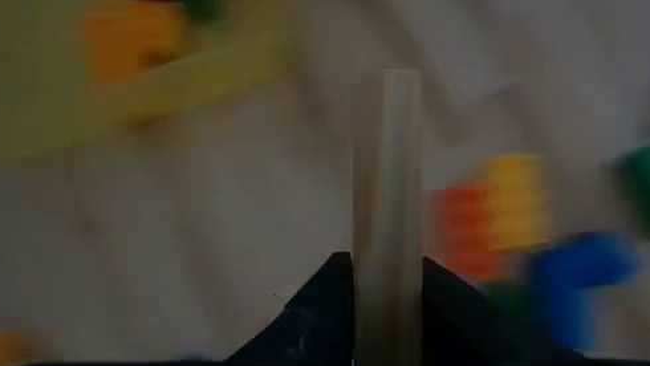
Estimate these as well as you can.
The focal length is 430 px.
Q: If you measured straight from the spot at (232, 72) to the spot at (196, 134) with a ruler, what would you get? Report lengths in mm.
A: 56
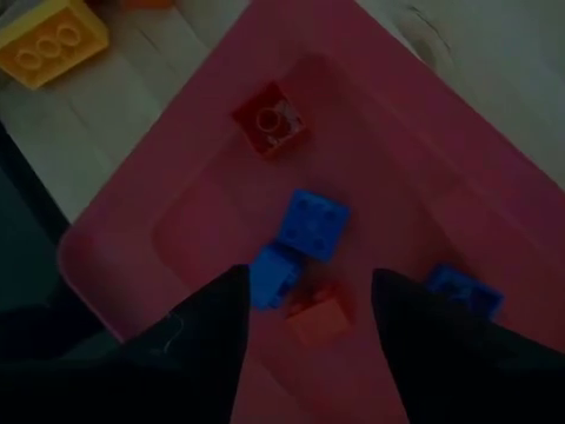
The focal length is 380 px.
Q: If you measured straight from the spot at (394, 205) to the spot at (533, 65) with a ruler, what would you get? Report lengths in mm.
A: 102
